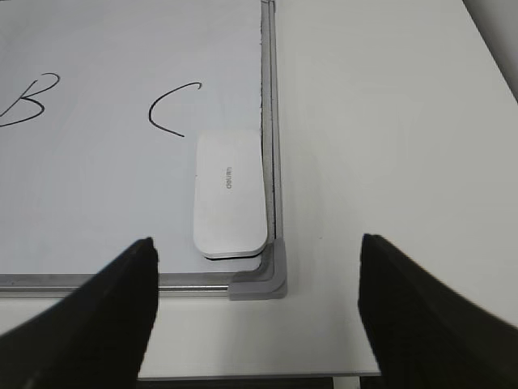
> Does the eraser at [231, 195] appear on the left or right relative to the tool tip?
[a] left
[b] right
[a] left
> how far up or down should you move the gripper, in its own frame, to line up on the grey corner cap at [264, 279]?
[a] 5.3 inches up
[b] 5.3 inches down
[b] 5.3 inches down
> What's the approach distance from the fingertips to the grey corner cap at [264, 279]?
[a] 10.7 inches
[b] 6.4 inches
[b] 6.4 inches
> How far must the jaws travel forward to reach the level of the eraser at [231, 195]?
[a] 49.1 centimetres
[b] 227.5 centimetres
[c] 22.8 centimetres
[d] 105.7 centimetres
[c] 22.8 centimetres
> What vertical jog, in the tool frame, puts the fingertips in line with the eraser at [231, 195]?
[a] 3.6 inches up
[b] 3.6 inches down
[b] 3.6 inches down
